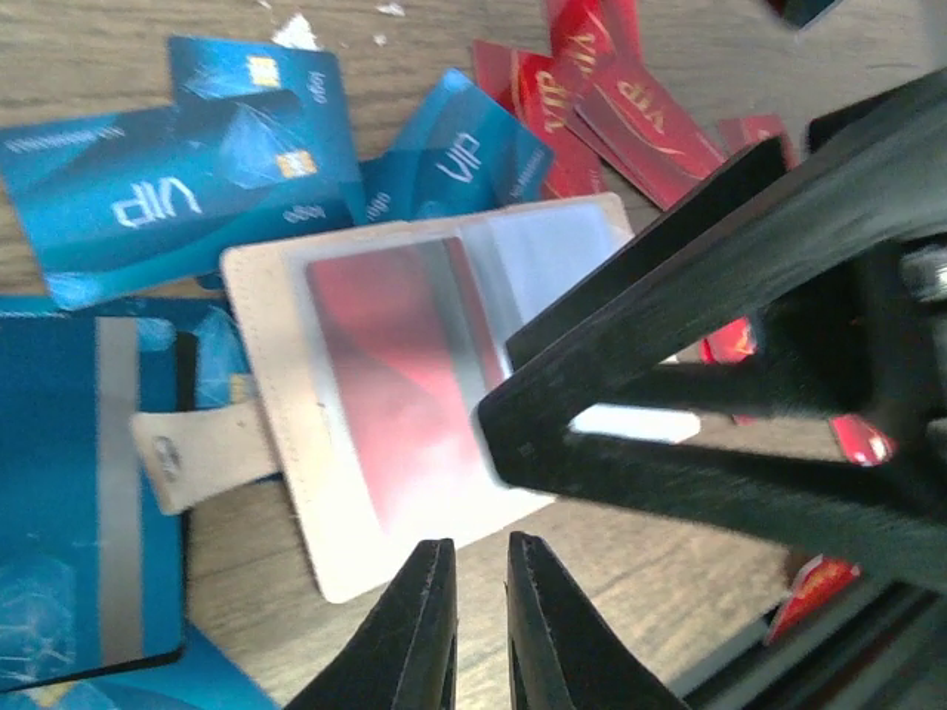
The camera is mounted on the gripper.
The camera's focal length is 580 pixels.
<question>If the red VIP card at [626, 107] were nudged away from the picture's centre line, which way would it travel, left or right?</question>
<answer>right</answer>
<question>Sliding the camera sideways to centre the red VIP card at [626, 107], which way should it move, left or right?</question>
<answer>right</answer>
